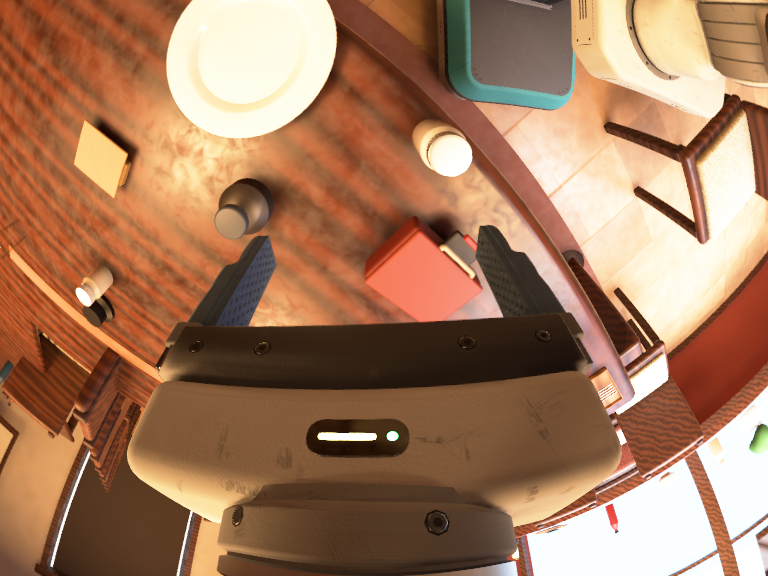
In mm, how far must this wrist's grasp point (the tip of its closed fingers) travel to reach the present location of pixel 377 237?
339

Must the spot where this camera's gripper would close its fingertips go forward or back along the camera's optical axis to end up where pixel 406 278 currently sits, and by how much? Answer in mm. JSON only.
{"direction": "forward", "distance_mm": 307}

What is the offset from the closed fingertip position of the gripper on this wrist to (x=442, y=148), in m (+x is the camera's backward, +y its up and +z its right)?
(-0.130, 0.120, 0.065)

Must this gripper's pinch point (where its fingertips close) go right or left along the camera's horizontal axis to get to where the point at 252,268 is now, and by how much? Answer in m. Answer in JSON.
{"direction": "left", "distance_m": 0.055}

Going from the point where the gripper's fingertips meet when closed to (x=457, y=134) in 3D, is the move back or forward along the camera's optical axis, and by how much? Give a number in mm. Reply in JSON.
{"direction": "forward", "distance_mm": 122}

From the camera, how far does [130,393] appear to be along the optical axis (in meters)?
0.825

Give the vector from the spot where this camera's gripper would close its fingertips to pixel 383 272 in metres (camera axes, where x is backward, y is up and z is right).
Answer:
(-0.300, 0.000, 0.005)

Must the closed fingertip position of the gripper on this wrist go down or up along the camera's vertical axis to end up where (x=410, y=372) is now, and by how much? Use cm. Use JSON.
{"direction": "down", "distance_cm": 4.1}

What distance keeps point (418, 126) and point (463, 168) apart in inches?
4.69

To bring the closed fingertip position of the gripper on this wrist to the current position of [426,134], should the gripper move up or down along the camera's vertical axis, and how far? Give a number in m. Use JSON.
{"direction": "up", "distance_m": 0.147}

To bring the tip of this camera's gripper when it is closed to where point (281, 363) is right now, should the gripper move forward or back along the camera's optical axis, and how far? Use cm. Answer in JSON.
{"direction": "back", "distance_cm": 9.4}

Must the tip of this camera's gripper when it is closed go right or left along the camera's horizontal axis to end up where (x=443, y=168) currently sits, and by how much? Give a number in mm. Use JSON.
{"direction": "right", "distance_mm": 68}

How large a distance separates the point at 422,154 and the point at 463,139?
0.178 ft

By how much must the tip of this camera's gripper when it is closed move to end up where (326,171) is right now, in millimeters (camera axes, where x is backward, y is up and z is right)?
(-267, 149, -79)

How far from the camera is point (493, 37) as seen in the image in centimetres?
64.4

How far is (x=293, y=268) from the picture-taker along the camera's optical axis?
52.9cm

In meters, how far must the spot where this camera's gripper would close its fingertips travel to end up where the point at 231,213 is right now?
0.307

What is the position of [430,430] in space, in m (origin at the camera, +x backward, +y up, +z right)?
(-0.053, -0.026, 0.009)

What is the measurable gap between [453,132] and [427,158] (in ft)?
0.138

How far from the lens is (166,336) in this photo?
0.636m
